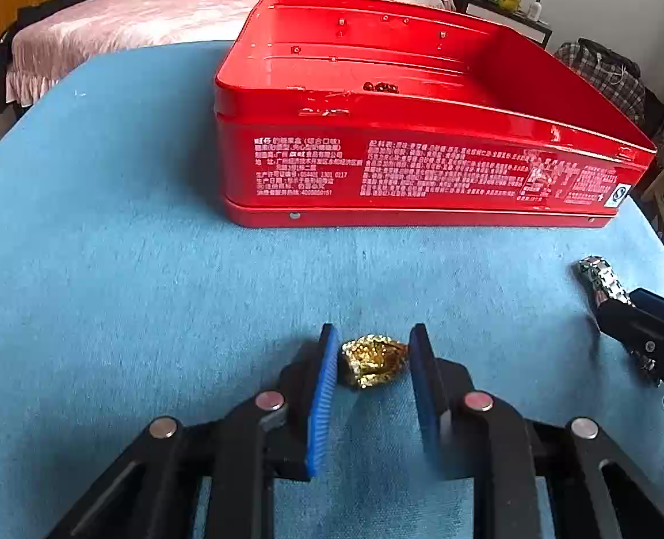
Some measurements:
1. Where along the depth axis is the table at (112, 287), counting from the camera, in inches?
5.2 inches
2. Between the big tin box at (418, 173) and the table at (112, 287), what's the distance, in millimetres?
140 millimetres
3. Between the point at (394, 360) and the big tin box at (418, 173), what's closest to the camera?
the point at (394, 360)
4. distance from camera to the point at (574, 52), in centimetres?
133.1 centimetres
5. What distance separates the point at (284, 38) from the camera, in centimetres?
27.4 centimetres
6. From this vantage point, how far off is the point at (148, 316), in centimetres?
12.7 centimetres
